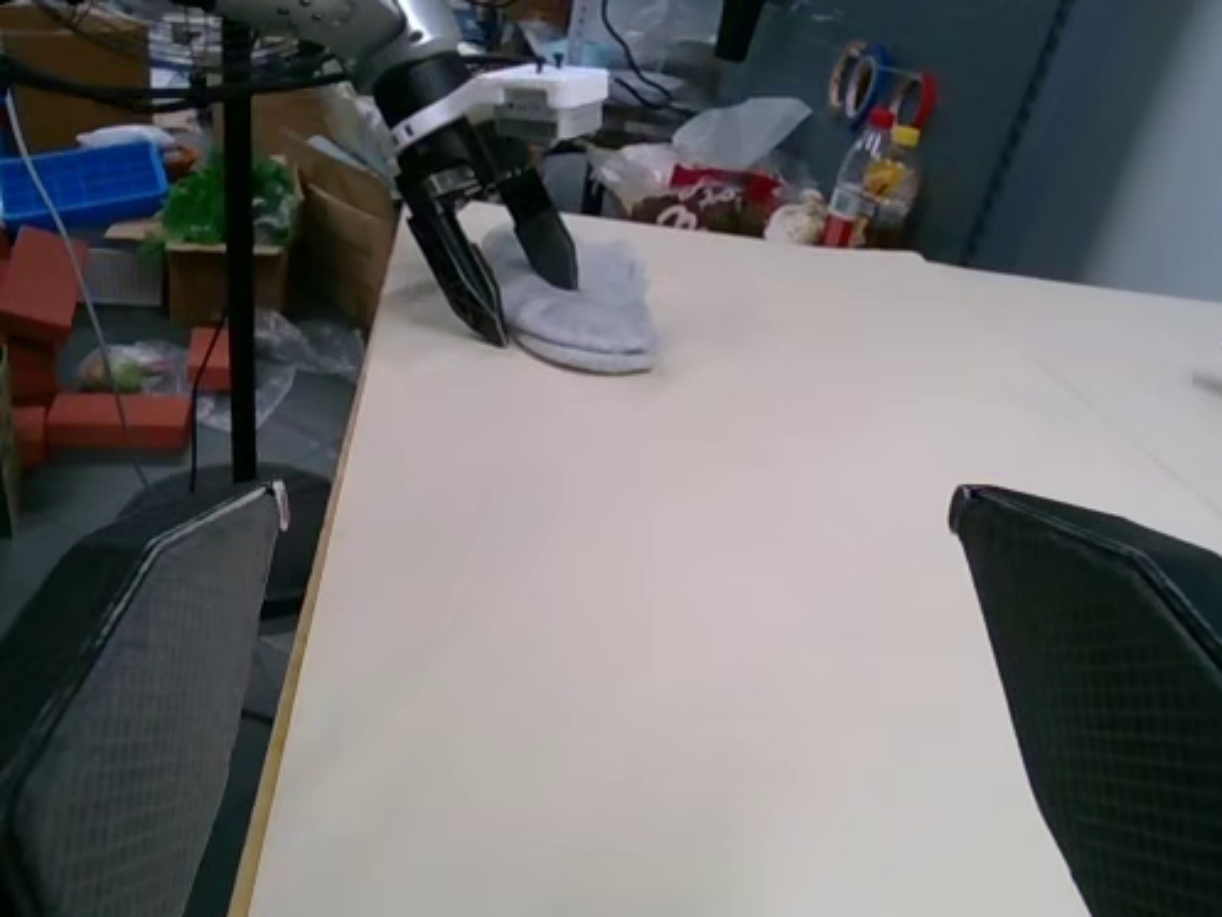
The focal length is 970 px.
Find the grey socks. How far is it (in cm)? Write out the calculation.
Location: (581, 310)
Edge pixels: (502, 295), (649, 308)
Span in the image = sqrt((649 - 502)^2 + (308 - 295)^2) = 148 px
Physical span ≈ 7.8 cm
Depth = focal length * physical span / span in the image = 970 * 7.8 / 148 = 51.1 cm
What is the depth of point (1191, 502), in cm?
44.0
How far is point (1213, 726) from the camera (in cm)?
6.4
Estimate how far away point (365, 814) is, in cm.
22.3
